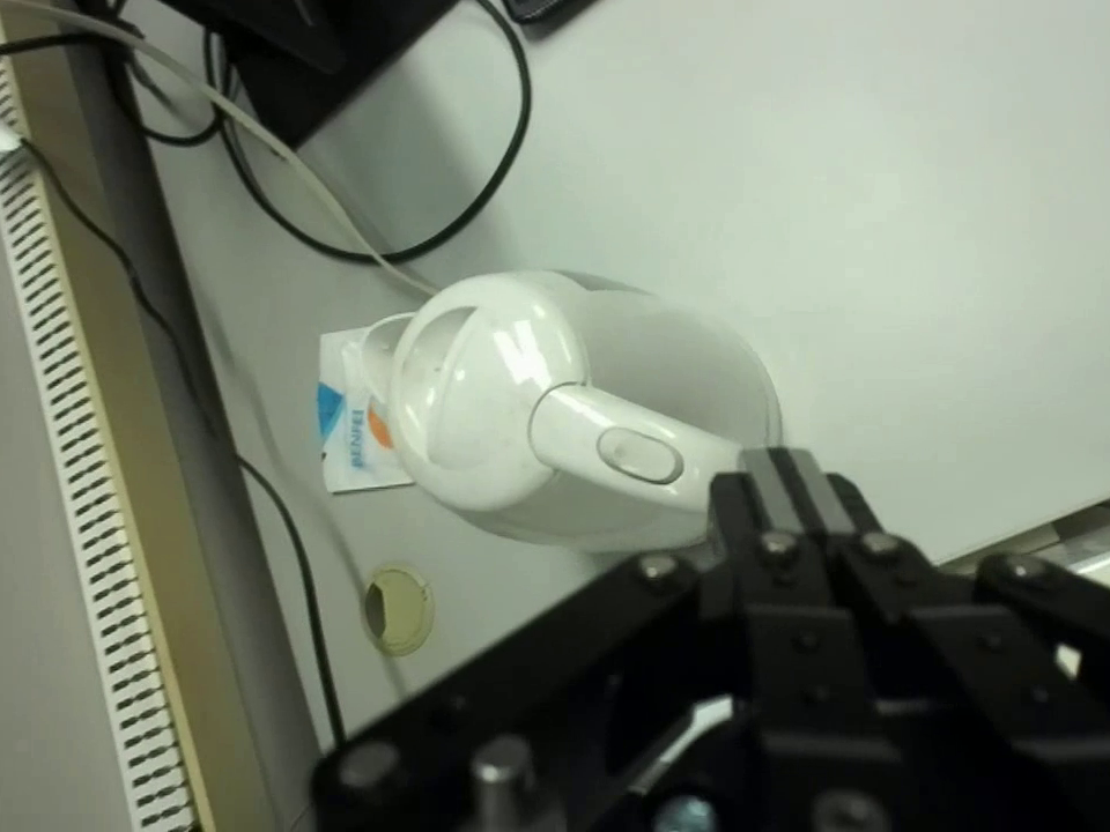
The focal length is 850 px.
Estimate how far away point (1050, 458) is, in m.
0.507
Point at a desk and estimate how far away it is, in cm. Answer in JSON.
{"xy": [1041, 290], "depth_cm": 51.6}
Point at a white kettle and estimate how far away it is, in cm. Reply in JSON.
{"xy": [509, 394], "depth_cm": 37.9}
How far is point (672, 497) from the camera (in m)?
0.360
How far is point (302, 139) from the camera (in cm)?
79.7
